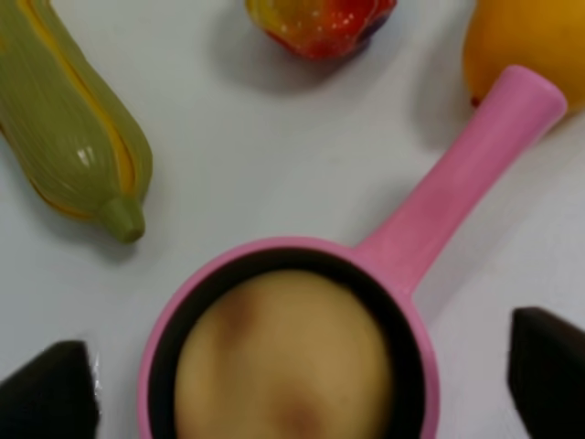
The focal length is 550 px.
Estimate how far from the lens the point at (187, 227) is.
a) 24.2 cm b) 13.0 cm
a
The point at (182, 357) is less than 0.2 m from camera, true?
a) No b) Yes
b
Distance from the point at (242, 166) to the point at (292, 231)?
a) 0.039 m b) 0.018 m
a
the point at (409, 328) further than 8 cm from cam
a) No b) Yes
b
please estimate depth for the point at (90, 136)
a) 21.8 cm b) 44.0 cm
a
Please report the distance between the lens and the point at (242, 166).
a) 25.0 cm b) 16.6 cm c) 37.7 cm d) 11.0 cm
a
